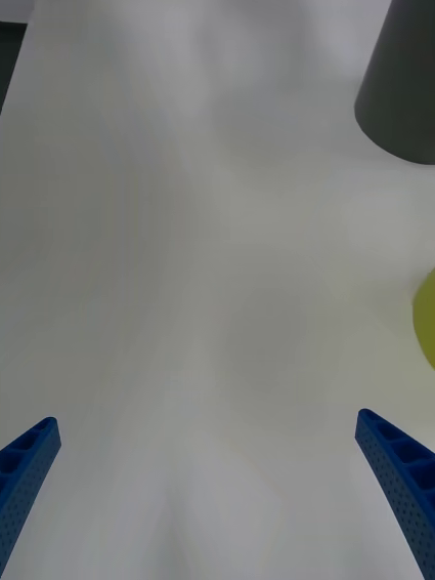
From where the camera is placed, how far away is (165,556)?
0.276 m

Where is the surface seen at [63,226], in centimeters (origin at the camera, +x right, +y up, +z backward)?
(-15.2, 6.2, -39.8)

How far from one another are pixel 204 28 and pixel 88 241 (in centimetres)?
41.8

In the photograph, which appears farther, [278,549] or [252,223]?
[252,223]

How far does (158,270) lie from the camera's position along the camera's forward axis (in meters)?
0.391

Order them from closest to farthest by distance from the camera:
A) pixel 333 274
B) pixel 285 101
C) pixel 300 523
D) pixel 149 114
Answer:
pixel 300 523
pixel 333 274
pixel 149 114
pixel 285 101

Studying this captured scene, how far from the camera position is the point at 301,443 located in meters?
0.335

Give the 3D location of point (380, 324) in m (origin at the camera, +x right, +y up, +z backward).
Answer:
(0.163, -0.035, -0.404)

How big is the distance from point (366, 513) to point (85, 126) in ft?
1.597

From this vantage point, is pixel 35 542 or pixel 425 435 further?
pixel 425 435

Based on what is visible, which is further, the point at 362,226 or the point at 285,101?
the point at 285,101

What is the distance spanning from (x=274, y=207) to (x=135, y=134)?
185 millimetres

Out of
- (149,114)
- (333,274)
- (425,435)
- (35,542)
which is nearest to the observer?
(35,542)

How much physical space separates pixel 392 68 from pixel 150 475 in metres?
0.487

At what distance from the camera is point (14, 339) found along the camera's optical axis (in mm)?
334

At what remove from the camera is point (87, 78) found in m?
0.516

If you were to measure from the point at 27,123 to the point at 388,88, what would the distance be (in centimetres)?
41.8

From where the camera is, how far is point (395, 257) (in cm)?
44.9

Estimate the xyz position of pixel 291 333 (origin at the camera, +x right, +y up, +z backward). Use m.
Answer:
(0.070, -0.042, -0.385)

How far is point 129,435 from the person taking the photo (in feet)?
1.026

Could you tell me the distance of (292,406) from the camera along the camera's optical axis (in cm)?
34.9

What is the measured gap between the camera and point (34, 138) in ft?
1.486

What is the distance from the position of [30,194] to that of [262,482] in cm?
35.4
